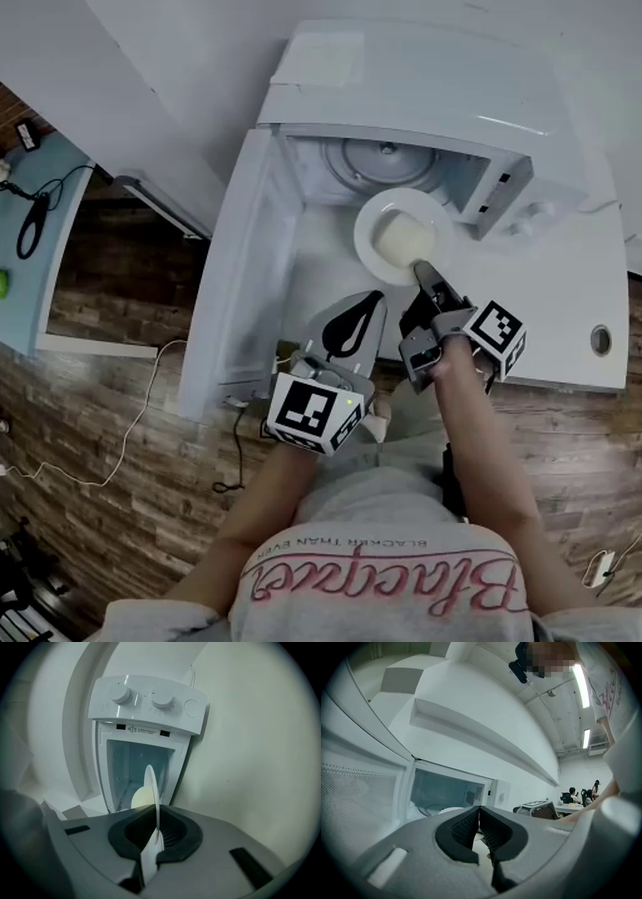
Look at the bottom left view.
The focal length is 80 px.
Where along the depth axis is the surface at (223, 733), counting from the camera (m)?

0.10

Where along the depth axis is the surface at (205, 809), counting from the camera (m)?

0.13

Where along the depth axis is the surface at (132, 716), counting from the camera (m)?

0.12

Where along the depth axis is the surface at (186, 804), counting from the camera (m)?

0.19

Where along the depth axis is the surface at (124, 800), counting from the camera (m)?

0.34

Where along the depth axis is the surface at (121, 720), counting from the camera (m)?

0.13

